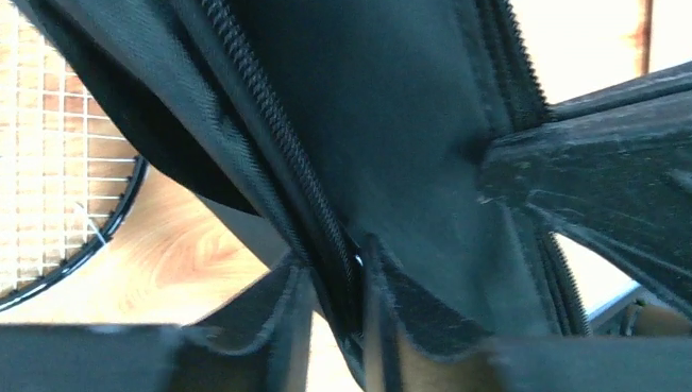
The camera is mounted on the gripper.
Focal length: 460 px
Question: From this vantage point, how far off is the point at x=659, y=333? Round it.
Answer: 18 inches or so.

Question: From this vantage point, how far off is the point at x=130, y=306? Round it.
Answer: 9 inches or so.

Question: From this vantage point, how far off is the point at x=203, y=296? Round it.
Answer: 10 inches or so.

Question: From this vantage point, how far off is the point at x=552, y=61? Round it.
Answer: 16 inches or so.

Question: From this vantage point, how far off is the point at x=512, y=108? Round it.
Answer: 4 inches or so.

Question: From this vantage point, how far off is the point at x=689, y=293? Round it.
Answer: 3 inches or so.

